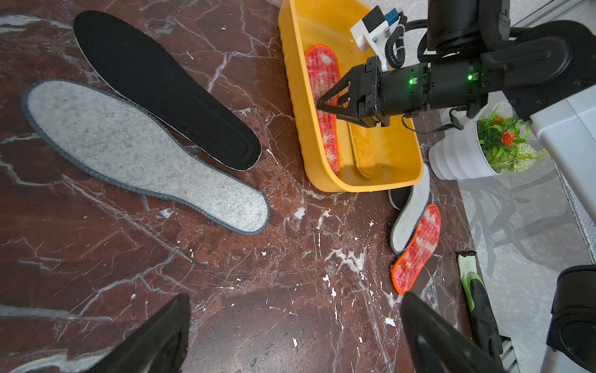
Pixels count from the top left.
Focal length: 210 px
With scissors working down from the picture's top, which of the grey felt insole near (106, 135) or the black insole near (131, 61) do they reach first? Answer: the black insole
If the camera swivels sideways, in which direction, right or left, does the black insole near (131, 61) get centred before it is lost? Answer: left
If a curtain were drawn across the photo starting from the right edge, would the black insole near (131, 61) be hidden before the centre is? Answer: no
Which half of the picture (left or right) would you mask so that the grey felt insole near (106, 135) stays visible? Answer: right
